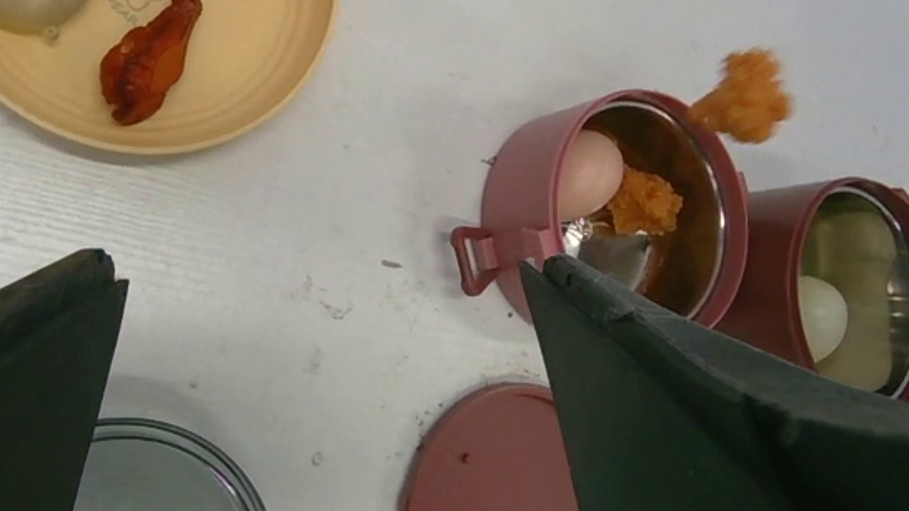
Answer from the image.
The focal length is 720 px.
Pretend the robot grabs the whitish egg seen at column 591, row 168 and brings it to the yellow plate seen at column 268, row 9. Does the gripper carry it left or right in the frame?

left

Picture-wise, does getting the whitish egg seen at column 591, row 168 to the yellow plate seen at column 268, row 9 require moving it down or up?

up

